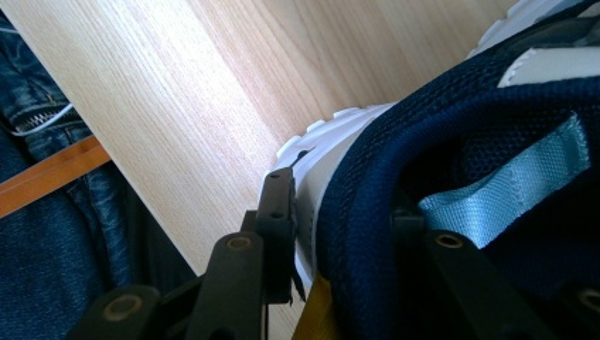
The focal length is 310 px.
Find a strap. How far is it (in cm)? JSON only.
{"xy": [84, 156], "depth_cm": 20.3}
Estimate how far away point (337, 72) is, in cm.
15.2
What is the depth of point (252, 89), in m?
0.156
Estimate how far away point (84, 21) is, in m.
0.155
